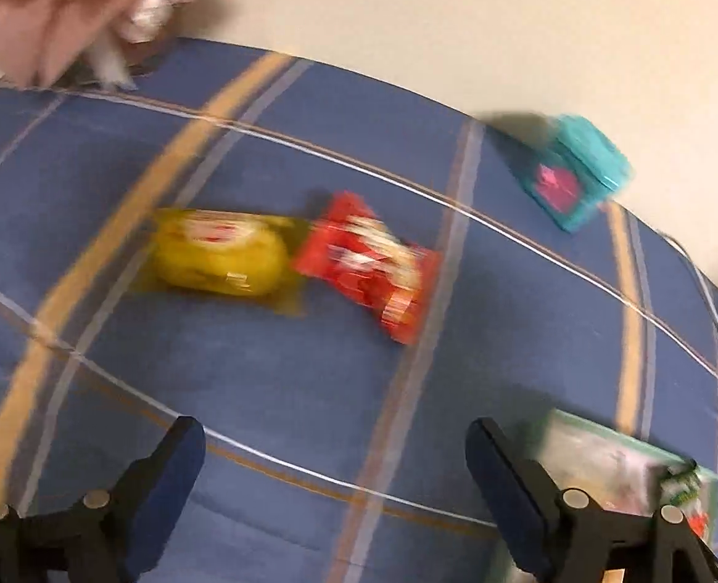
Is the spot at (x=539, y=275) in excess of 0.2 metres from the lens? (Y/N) Y
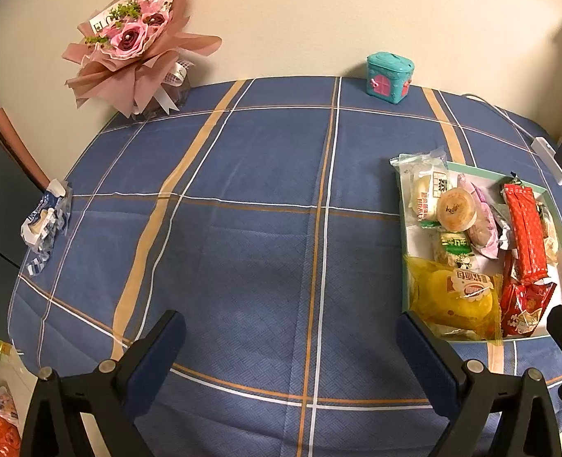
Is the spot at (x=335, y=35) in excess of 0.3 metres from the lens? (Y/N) Y
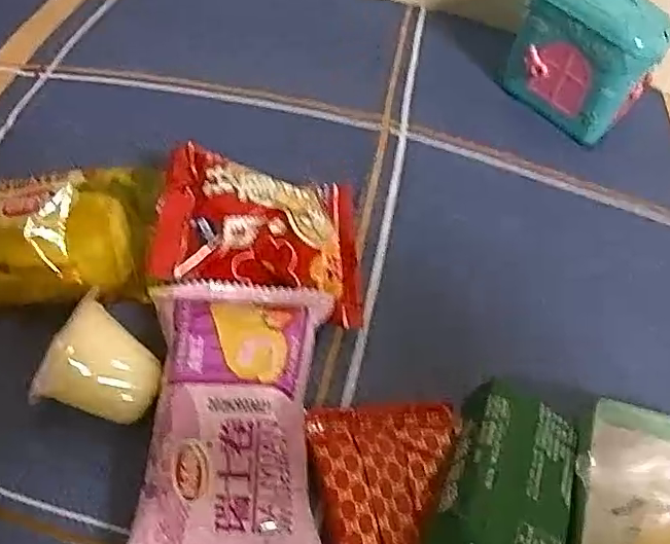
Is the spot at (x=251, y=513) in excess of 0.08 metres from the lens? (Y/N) Y
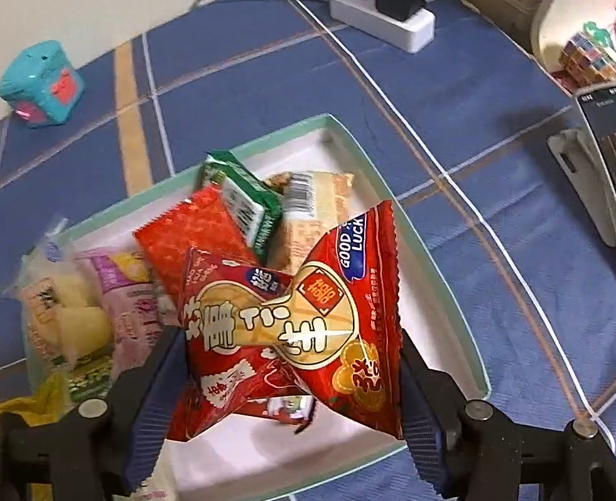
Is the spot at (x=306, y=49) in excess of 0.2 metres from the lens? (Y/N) Y
